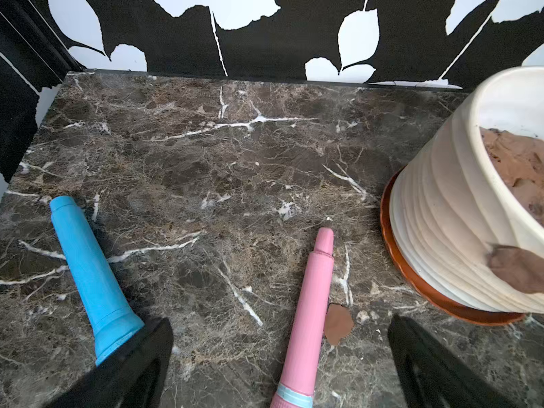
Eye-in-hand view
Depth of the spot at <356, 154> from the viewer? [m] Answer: The spot at <356, 154> sits about 0.372 m away.
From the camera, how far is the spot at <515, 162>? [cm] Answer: Looks like 23.3 cm.
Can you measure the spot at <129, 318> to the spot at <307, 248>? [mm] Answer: Roughly 214 mm.
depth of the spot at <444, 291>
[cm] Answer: 25.3 cm or so.
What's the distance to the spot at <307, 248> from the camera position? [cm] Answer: I'd estimate 31.2 cm.
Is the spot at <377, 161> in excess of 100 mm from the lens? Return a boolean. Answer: true
